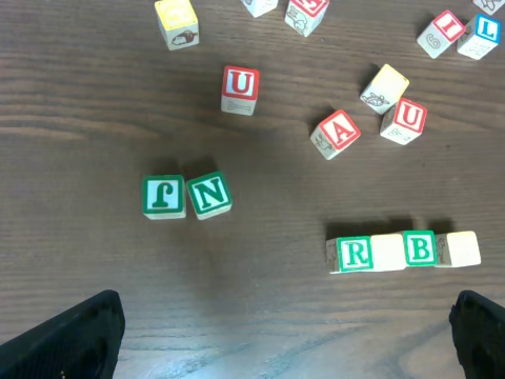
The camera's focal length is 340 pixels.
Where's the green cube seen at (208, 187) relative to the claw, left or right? left
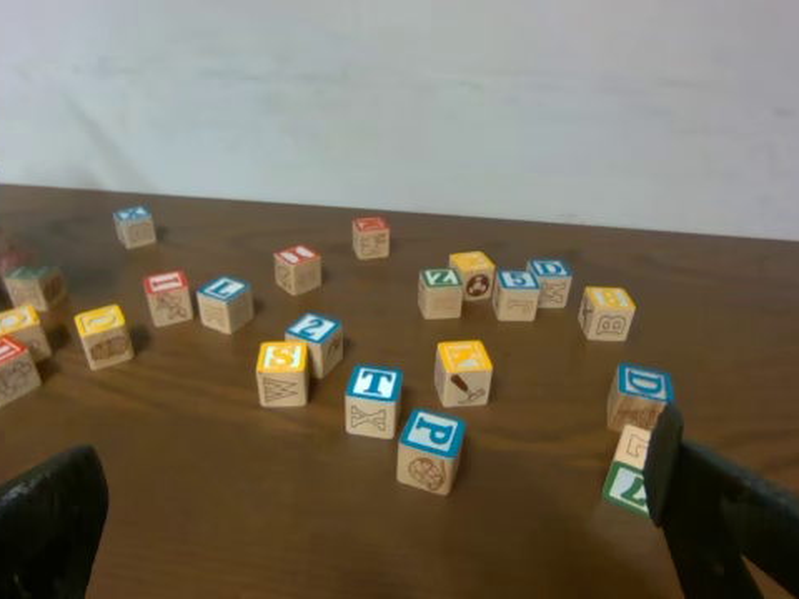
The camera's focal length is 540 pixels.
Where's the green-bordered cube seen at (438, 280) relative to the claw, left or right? right
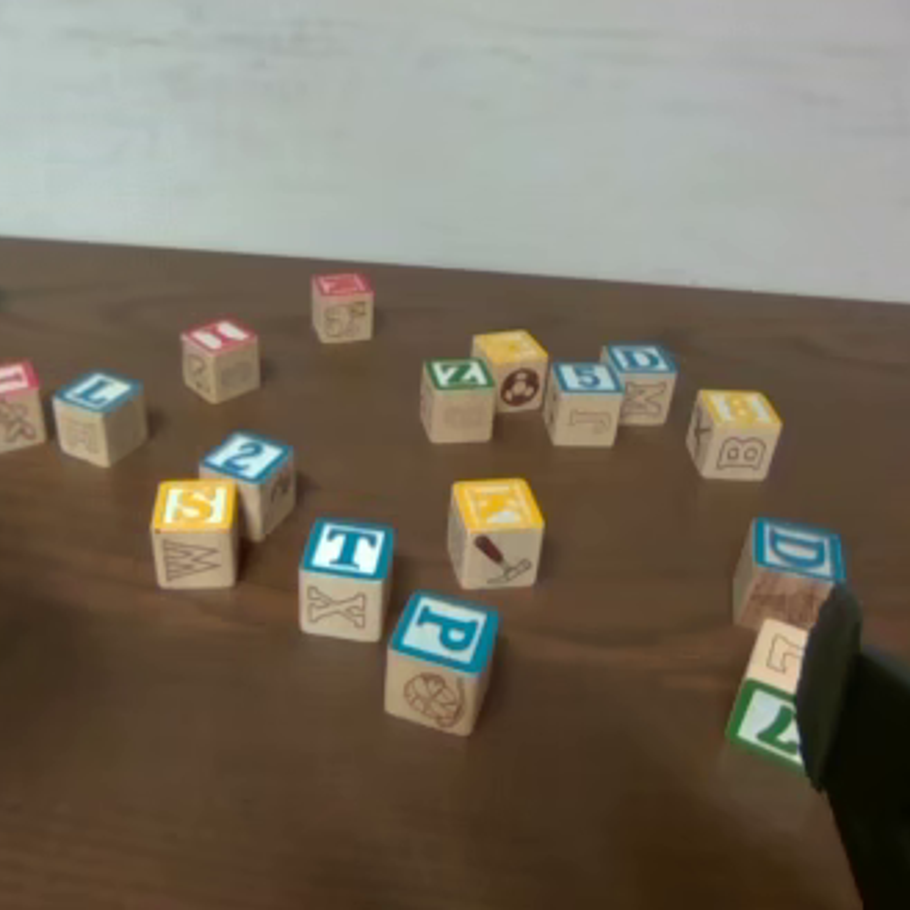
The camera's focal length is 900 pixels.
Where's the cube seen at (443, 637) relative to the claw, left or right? right
